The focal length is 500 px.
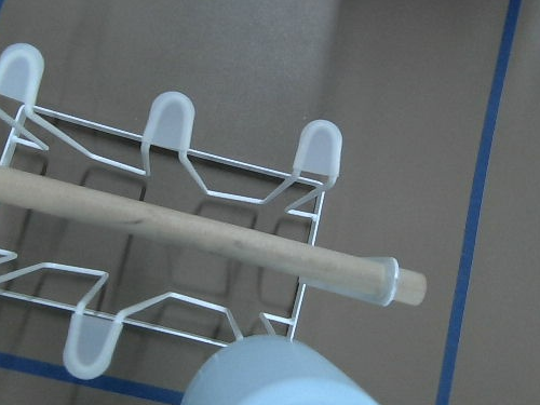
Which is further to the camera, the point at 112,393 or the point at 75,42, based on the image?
the point at 75,42

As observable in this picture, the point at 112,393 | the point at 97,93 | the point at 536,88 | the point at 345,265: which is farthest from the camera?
the point at 536,88

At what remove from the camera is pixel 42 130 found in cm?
35.6

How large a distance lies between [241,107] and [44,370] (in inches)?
9.24

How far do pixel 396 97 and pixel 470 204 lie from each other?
0.10m

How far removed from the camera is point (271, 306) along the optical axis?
0.37 metres

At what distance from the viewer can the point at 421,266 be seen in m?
0.39

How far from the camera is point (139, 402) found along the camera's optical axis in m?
0.35

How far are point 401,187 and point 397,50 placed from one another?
0.11m

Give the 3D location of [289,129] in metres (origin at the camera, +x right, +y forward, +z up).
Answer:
(0.015, 0.388, 0.057)

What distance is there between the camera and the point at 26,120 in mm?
357

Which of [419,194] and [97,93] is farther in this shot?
[419,194]

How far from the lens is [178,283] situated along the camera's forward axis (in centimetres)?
35.9

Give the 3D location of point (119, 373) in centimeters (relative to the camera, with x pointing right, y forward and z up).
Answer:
(-10.5, 34.8, -11.9)

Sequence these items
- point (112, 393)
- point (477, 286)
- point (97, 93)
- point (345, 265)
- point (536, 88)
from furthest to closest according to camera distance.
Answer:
point (536, 88)
point (477, 286)
point (97, 93)
point (112, 393)
point (345, 265)

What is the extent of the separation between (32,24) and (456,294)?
38.3 cm

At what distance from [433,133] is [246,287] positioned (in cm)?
19.4

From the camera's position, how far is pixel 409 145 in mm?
401

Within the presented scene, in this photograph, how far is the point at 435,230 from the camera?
39.6 cm

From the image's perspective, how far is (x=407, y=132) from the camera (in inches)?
15.83

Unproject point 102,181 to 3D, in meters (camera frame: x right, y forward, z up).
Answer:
(-0.122, 0.358, 0.015)

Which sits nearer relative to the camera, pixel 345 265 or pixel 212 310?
pixel 345 265

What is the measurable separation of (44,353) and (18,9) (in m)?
0.25
